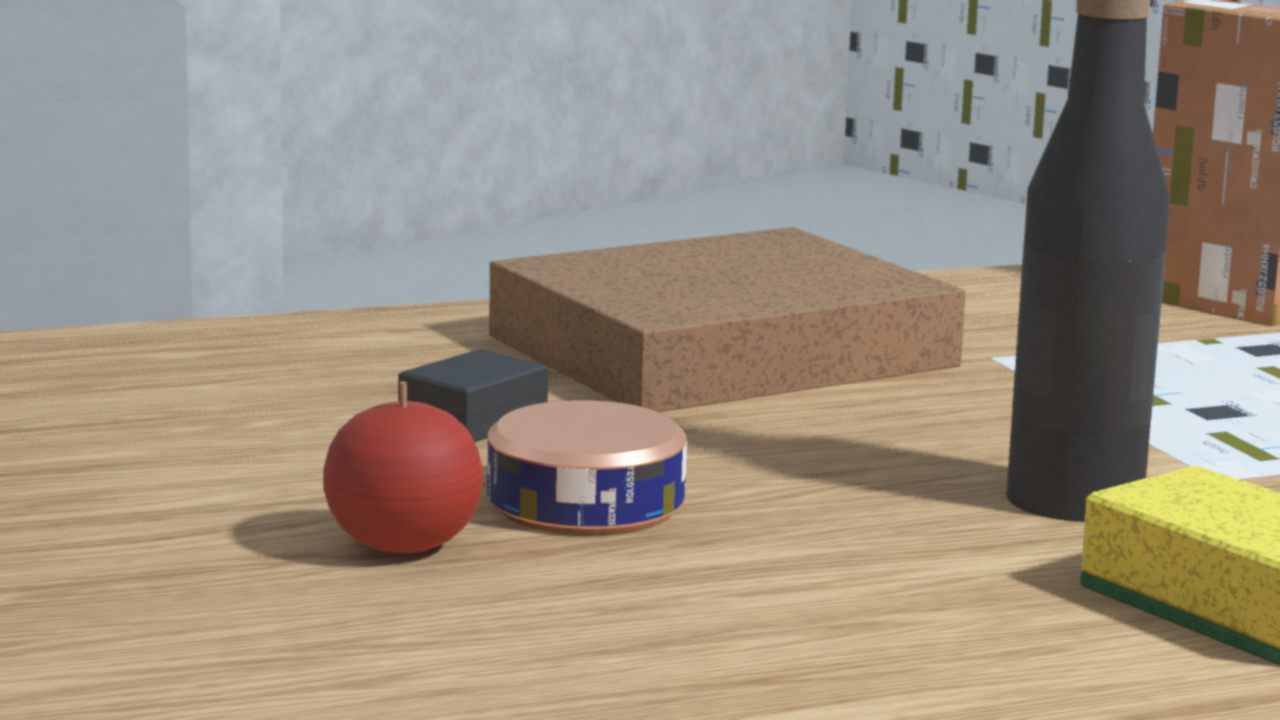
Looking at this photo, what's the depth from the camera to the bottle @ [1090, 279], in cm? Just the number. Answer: 106.6
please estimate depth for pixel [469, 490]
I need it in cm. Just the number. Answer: 102.1
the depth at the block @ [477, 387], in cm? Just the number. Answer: 117.2
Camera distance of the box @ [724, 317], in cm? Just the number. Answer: 124.6
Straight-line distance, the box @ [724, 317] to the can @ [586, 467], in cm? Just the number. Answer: 21.5
